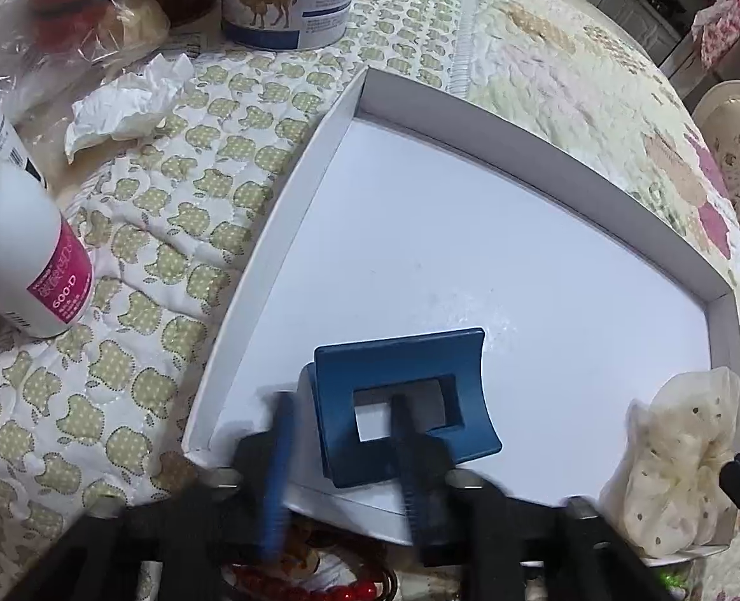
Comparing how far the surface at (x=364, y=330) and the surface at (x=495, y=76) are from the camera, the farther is the surface at (x=495, y=76).
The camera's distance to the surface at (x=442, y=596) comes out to 13.4 centimetres.
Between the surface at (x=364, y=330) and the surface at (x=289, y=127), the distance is 12.4 centimetres.
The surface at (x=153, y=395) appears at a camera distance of 13.6 centimetres.
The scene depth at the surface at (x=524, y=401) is 17.4 centimetres.
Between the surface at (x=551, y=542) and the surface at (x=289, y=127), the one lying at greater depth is the surface at (x=289, y=127).
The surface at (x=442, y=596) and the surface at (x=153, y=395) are 15.1 centimetres apart.
